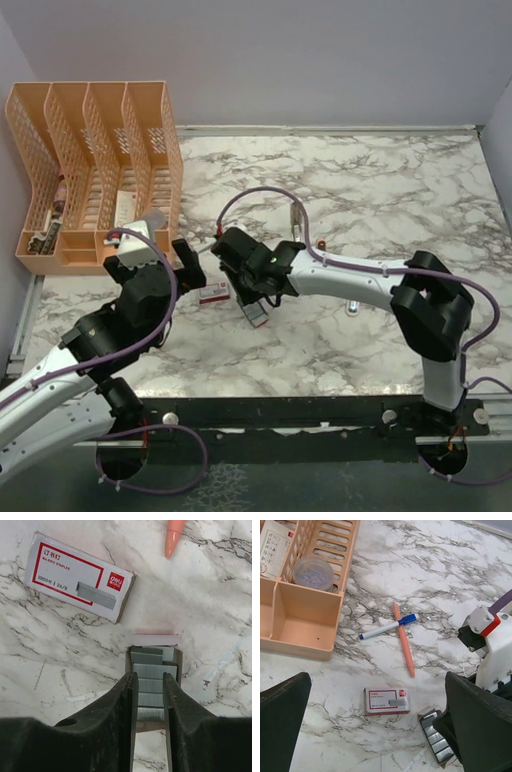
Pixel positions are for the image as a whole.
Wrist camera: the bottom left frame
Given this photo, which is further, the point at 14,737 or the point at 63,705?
the point at 63,705

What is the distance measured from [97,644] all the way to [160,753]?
12.0 centimetres

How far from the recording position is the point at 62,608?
0.186 m

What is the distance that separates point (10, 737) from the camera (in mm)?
35

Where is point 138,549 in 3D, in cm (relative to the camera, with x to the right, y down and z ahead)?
(0.9, -6.8, 16.4)

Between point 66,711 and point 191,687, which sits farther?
point 66,711

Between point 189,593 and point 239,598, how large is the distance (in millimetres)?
38

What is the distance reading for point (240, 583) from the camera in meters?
0.159

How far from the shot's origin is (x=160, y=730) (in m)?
0.208

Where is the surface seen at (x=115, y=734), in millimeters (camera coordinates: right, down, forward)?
(-3, 29, 77)

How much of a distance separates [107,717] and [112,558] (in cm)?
12.5

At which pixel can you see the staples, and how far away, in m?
[154,664], 0.179 m

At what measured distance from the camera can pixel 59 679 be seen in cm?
20.6

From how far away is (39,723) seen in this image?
0.038 meters

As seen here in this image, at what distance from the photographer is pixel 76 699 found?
0.689 feet

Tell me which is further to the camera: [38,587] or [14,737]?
[38,587]

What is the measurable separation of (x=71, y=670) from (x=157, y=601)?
0.092 m

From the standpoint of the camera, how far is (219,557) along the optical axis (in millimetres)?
156
